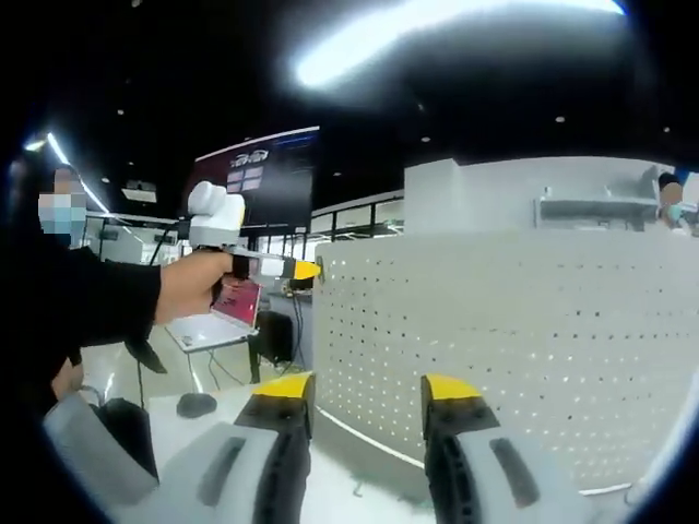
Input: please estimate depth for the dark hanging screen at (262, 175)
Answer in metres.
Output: 0.641 m
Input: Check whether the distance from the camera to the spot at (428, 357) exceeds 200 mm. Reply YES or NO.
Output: YES
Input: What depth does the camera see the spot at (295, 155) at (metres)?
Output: 0.624 m
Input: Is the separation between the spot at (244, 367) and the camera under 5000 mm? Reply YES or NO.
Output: YES
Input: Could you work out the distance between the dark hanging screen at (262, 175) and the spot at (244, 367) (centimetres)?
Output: 226.1 cm
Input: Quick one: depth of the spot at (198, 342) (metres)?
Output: 0.498 m
